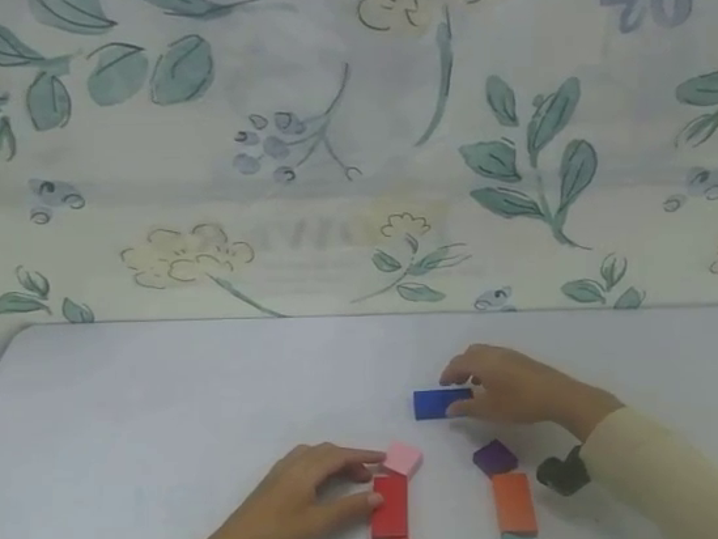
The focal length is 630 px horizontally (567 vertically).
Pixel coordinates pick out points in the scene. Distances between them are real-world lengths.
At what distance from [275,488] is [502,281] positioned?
35.7 cm

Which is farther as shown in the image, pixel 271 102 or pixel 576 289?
pixel 576 289

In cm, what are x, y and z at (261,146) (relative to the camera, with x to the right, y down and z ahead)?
(-8.6, -12.0, 59.1)

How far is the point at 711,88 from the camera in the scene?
1.777 feet

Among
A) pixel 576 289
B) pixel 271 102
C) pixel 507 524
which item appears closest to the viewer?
pixel 507 524

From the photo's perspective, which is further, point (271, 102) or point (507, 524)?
point (271, 102)

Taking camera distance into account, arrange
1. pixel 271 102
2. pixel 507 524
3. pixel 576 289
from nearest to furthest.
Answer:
pixel 507 524, pixel 271 102, pixel 576 289

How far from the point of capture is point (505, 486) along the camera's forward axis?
540 millimetres

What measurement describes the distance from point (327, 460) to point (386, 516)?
0.07 meters

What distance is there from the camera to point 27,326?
2.469 ft

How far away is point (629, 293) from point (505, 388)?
25.9cm

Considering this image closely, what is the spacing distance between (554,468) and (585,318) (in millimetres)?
270

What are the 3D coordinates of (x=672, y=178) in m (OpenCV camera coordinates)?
(0.307, -0.099, 0.605)

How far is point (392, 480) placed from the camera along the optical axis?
1.804ft

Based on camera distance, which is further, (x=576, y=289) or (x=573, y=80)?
(x=576, y=289)

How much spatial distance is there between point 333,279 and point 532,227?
0.22m

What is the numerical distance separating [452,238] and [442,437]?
22.9 cm

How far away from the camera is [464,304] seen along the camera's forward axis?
724 millimetres

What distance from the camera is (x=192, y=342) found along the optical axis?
0.72 meters

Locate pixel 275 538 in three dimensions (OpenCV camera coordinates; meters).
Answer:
(-0.064, 0.228, 0.474)

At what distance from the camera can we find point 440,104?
21.89 inches

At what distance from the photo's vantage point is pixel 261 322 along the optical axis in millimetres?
743

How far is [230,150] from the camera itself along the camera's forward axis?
59.1 centimetres
